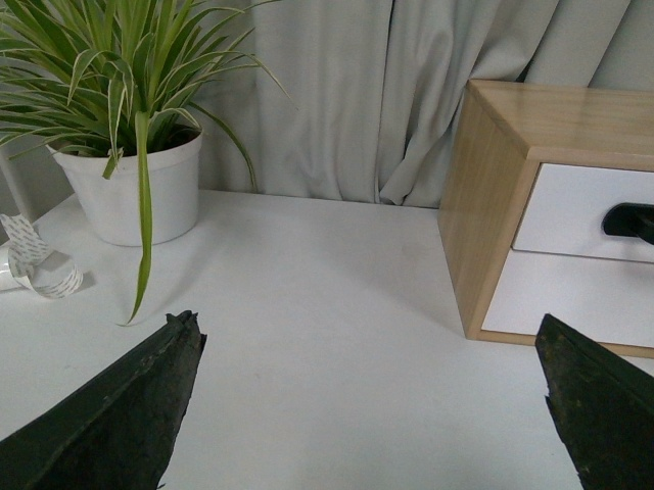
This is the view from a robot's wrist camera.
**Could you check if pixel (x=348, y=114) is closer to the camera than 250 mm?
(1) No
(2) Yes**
(1)

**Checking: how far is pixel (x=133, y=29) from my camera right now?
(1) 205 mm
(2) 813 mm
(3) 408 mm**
(3)

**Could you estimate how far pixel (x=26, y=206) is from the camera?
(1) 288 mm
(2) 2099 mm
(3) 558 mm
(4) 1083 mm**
(3)

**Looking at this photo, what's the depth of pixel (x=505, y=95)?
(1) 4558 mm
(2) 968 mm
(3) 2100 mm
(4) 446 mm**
(4)

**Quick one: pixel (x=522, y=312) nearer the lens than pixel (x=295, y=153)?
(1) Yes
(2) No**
(1)

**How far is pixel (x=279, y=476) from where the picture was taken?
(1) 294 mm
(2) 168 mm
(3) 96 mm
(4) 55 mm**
(1)

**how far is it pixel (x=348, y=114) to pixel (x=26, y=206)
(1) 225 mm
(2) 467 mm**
(2)

